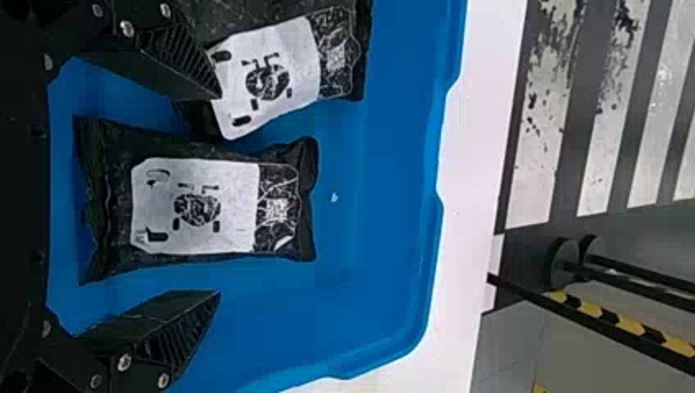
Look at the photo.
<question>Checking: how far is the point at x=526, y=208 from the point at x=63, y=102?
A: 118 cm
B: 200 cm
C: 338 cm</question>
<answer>B</answer>
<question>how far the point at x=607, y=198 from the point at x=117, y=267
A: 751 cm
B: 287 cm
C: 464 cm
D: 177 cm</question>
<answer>B</answer>
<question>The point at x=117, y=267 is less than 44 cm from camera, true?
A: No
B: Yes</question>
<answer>B</answer>
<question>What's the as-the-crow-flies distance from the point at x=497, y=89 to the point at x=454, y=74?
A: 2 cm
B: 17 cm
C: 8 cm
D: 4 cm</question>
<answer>B</answer>
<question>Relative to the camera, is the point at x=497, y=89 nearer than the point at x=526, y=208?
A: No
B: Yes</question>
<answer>B</answer>
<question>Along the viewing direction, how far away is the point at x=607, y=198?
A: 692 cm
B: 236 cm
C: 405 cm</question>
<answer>B</answer>
